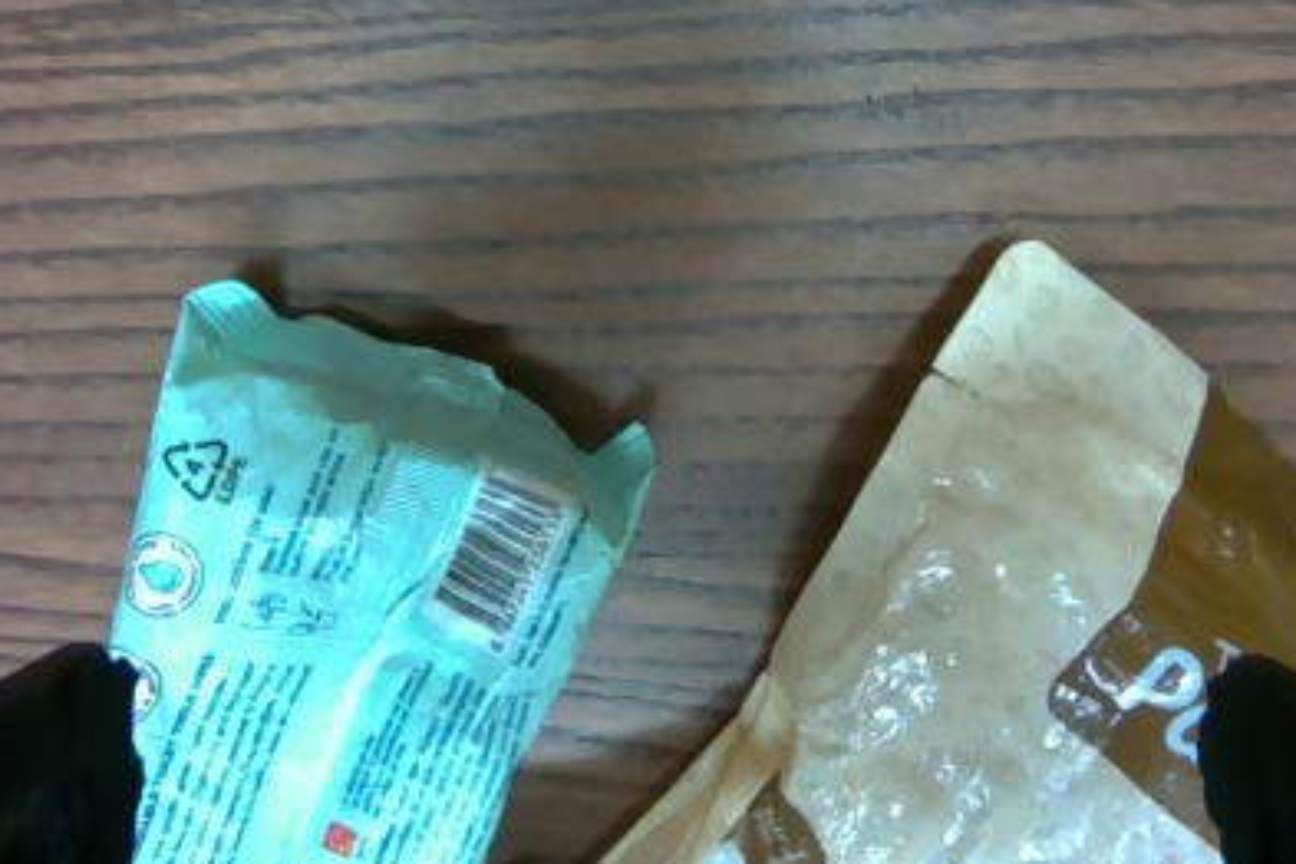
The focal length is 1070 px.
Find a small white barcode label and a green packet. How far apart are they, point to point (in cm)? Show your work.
Small white barcode label: pixel (522, 512), depth ≈ 16.8 cm
Green packet: pixel (384, 522), depth ≈ 16.6 cm
Offset across the image ≈ 2.1 cm
Depth offset = 16.8 - 16.6 = 0.2 cm
Distance = √(offset across the image² + depth offset²) = √(2.1² + 0.2²) = 2.1 cm
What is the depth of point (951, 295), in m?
0.183
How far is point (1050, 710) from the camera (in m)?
0.168
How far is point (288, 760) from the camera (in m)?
0.175
